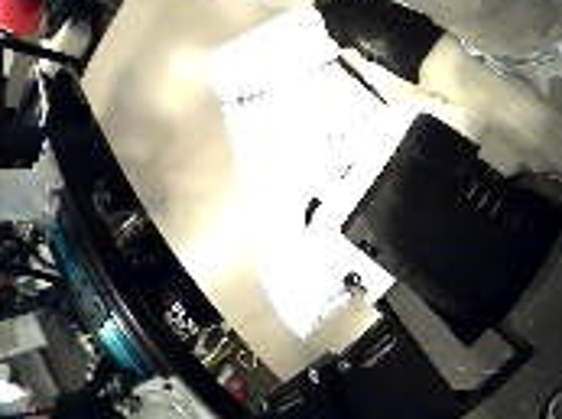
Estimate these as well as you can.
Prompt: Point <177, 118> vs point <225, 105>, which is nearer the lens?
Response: point <225, 105>

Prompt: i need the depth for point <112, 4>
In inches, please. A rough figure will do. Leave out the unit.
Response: 31

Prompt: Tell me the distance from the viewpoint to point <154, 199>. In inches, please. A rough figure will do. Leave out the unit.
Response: 13

